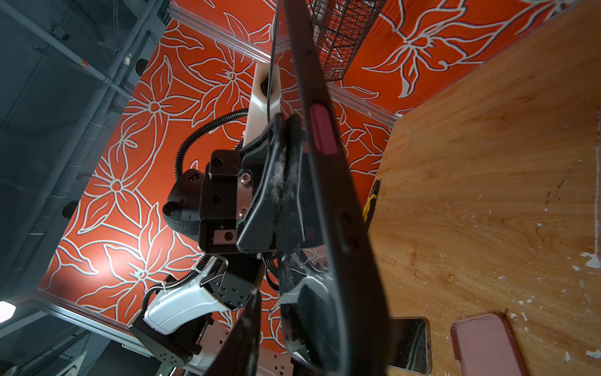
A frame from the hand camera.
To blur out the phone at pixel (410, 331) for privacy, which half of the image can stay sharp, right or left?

left

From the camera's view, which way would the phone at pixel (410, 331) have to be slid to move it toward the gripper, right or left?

left

